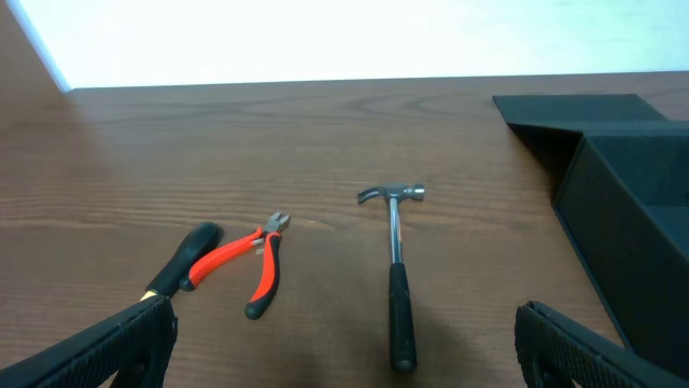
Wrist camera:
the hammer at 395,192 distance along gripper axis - 243 millimeters
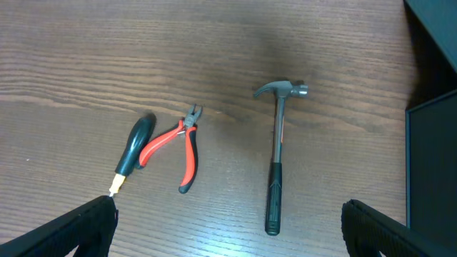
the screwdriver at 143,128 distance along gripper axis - 189 millimeters
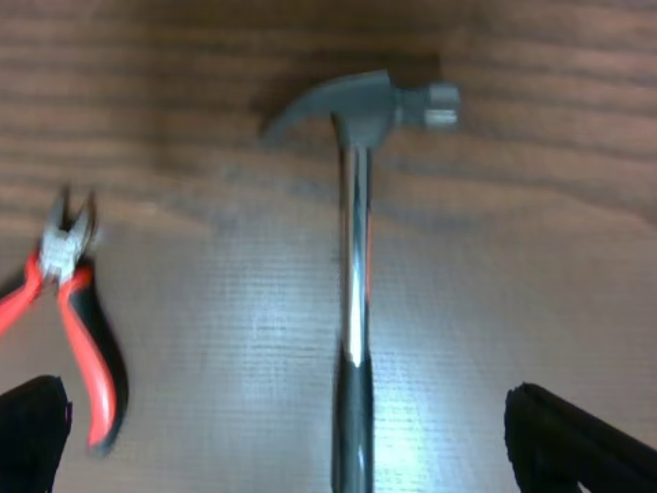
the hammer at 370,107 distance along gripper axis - 79 millimeters
